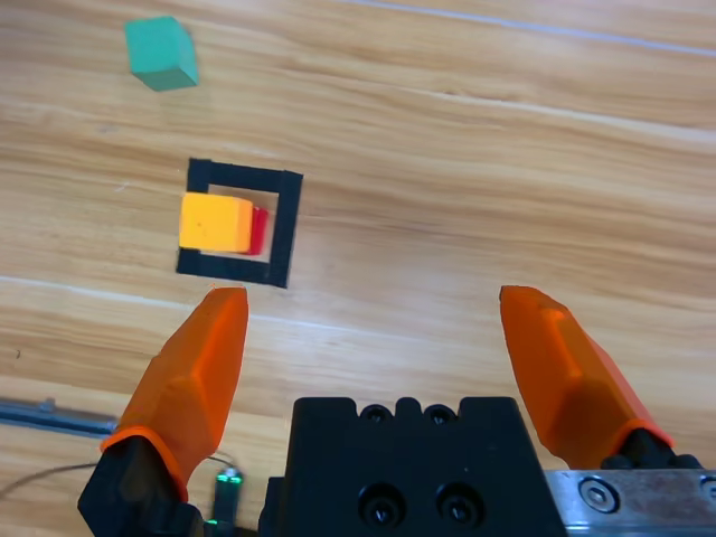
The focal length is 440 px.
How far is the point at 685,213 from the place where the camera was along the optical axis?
38.5 cm

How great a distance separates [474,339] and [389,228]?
125mm

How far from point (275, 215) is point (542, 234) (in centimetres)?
23.7

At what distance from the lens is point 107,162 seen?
38.7cm

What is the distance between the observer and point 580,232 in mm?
387

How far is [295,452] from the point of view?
0.238 feet

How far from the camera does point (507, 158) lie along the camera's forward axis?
1.257ft

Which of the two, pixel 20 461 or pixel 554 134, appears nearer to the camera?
pixel 554 134

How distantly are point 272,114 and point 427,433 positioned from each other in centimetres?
36.2

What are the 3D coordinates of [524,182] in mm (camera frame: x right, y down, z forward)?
(146, -84, 385)

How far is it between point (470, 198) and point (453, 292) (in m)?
0.084

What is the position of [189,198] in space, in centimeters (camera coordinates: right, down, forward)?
(-11.9, -5.6, 31.0)

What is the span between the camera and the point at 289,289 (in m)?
0.393

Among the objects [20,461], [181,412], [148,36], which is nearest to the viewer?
[181,412]

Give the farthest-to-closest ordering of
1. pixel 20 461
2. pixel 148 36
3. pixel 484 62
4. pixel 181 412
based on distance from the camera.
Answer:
pixel 20 461 → pixel 484 62 → pixel 148 36 → pixel 181 412

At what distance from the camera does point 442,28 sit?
1.232ft

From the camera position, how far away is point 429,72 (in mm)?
379

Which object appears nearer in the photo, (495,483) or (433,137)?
(495,483)

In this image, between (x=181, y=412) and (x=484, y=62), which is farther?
(x=484, y=62)

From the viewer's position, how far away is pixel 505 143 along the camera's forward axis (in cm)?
38.2

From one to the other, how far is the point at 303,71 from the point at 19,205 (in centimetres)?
28.2

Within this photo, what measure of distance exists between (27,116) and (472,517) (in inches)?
18.94

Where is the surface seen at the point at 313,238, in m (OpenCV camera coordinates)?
(-0.039, -0.035, 0.390)
